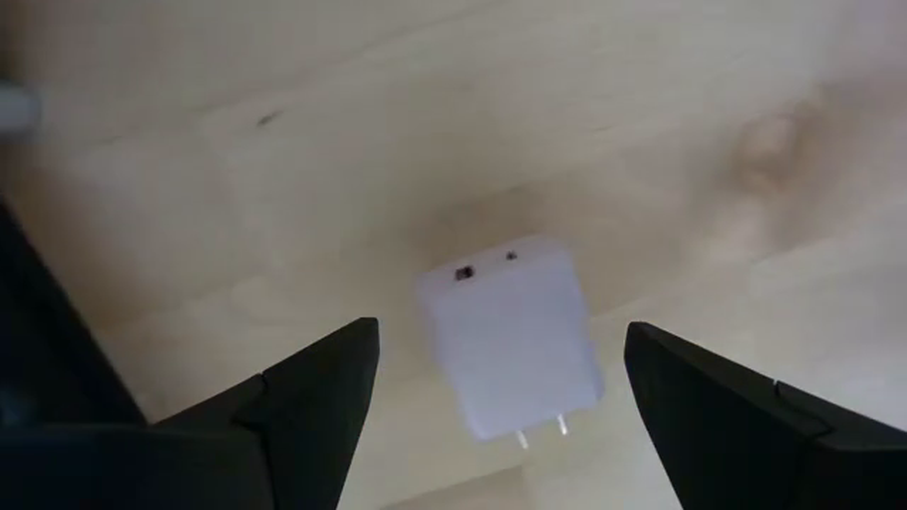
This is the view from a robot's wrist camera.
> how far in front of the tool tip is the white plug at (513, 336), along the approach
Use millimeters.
8 millimeters.
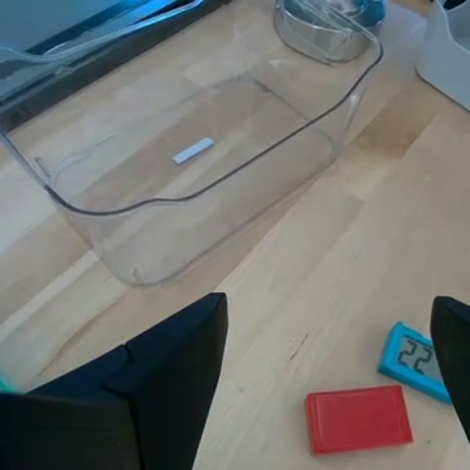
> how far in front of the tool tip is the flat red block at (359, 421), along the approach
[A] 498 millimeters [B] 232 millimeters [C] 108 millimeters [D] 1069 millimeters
C
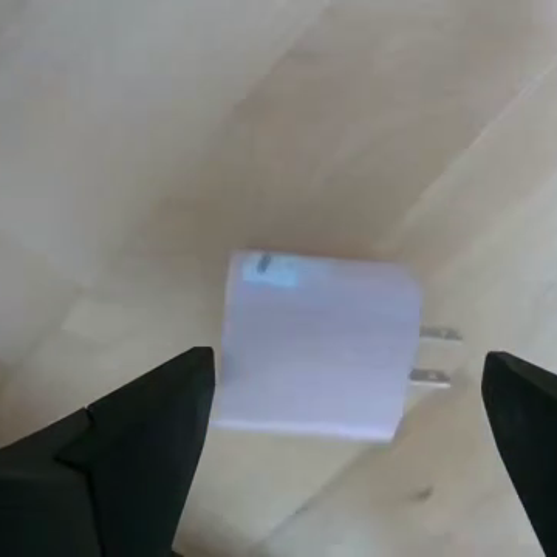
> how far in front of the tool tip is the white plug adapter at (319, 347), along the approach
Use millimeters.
12 millimeters.
